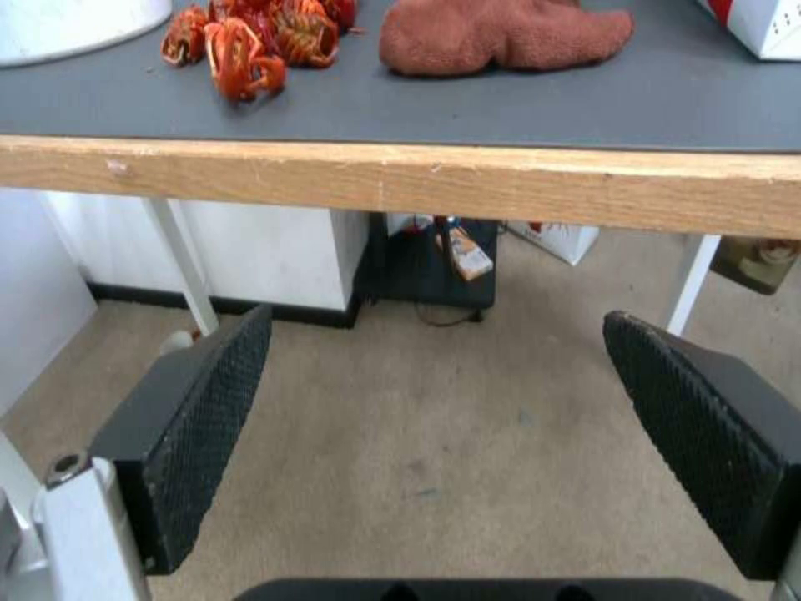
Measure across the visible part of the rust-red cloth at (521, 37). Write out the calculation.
Real size: about 15.3 cm
Edge pixels: (380, 37), (629, 37)
Apparent size = 629 - 380 = 249 px
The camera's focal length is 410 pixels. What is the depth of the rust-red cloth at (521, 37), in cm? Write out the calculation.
Depth = focal length * real size / apparent size = 410 * 15.3 / 249 = 25.2 cm
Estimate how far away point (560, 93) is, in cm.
22.6
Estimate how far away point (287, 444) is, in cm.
100.4
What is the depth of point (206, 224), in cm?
113.8
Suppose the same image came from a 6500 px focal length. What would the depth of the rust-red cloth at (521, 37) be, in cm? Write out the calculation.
Depth = focal length * real size / apparent size = 6500 * 15.3 / 249 = 399.4 cm
